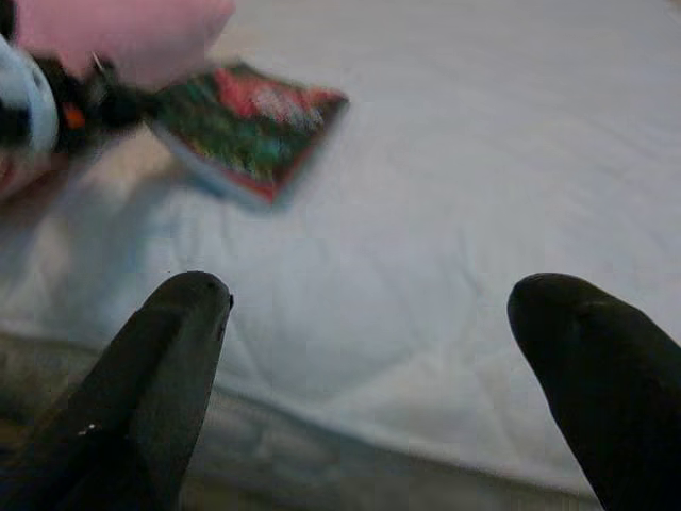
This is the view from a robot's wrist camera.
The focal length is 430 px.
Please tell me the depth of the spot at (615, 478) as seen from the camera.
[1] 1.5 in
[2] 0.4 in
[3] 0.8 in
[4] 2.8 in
[4] 2.8 in
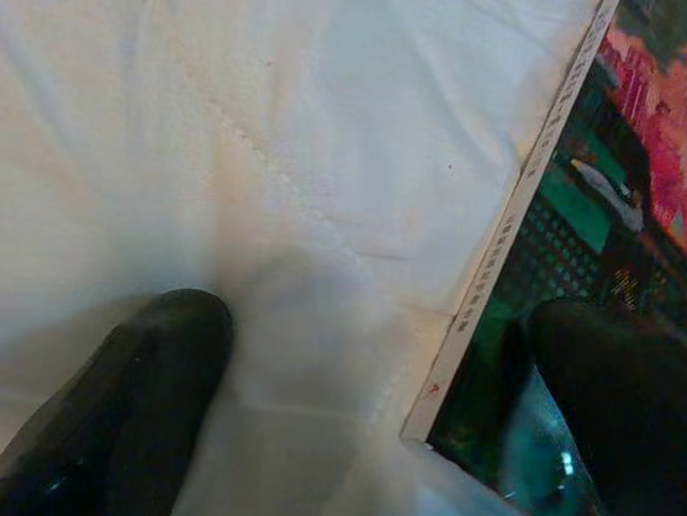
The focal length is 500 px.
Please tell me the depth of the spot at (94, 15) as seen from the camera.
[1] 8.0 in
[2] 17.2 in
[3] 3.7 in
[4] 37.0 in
[3] 3.7 in
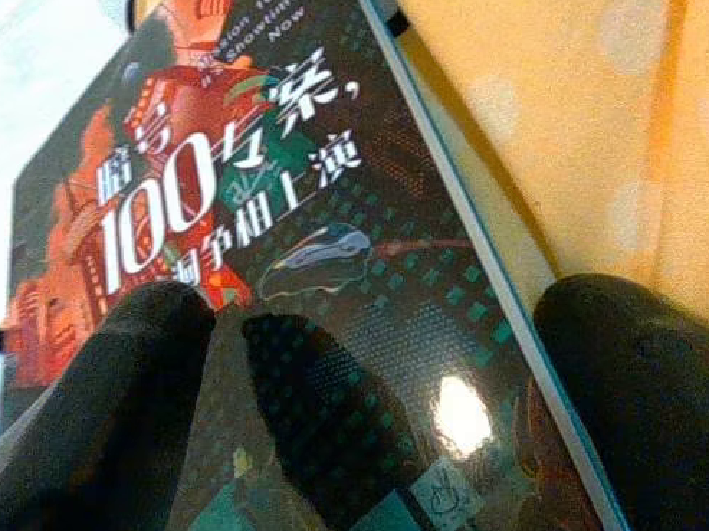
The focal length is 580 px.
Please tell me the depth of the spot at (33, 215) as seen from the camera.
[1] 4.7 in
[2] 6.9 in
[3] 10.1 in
[2] 6.9 in
